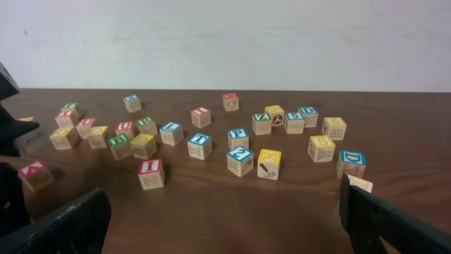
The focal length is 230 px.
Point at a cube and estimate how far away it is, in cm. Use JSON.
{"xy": [151, 172], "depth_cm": 31.7}
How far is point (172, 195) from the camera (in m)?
0.318
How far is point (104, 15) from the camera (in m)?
0.582
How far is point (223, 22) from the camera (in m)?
0.545
